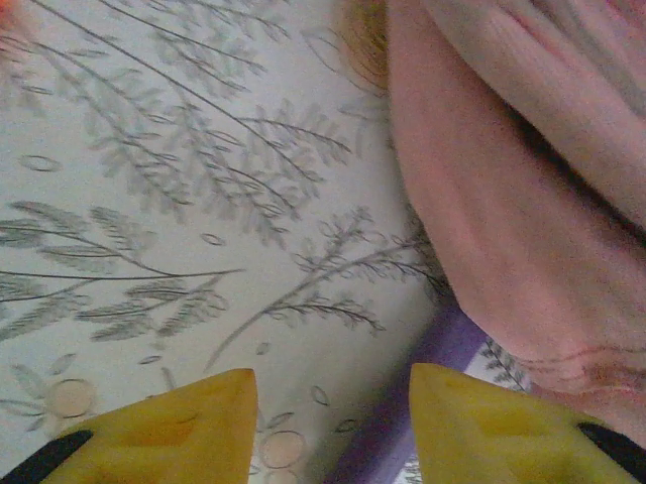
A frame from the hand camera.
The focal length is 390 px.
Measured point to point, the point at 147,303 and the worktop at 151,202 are 2.7 cm apart.
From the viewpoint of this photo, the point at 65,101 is 10.2 cm away.
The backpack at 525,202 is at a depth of 10.4 cm.
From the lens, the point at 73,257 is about 10.2 cm away.
